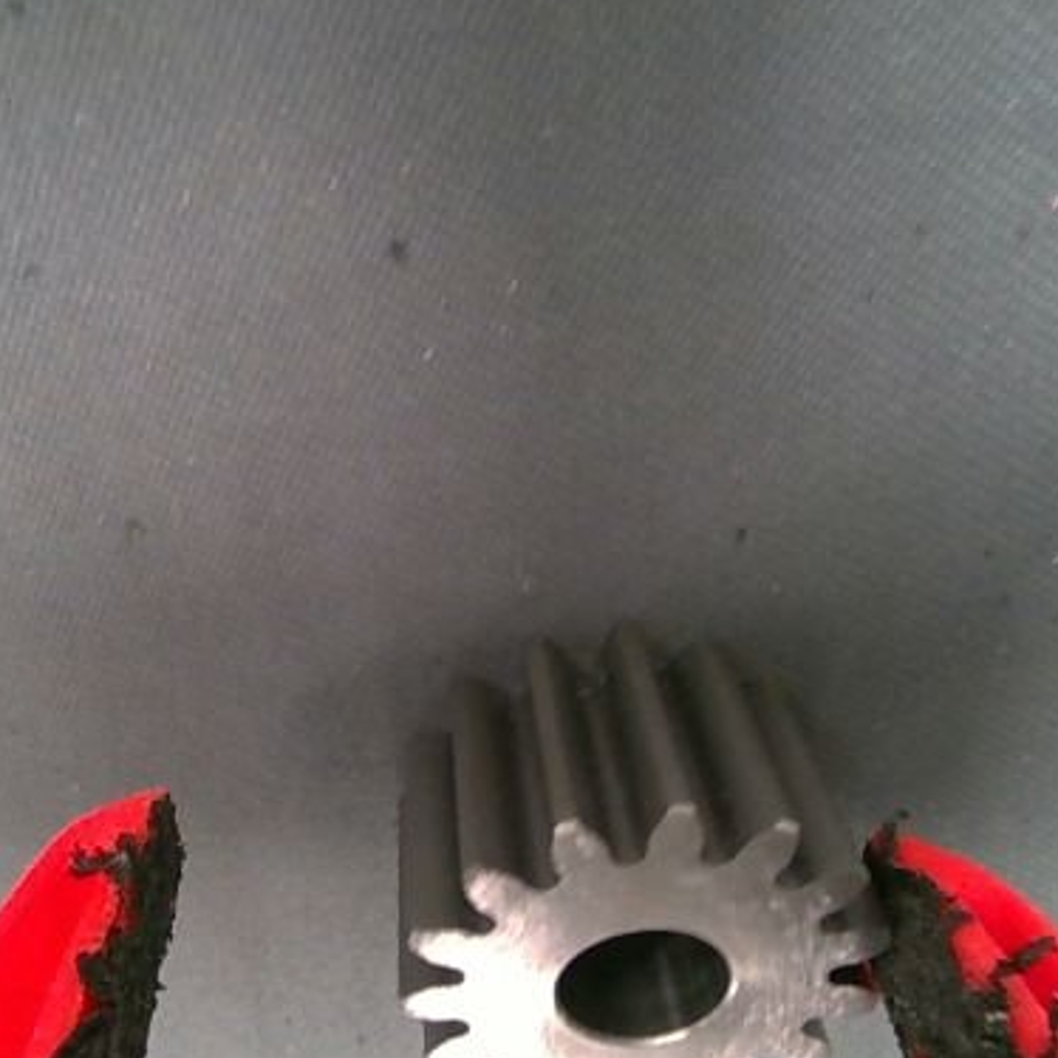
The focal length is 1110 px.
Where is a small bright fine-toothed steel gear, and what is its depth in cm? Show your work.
Position in the image: (643, 920)
Edges: (404, 949), (838, 810)
Size in the image = sqrt((838 - 404)**2 + (949 - 810)**2) = 456 px
Physical size ~ 3.8 cm
Depth = focal length * physical size / size in the image = 1110 * 3.8 / 456 = 9.2 cm
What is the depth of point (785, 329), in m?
0.09
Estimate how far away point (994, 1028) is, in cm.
7.2
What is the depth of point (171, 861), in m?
0.09
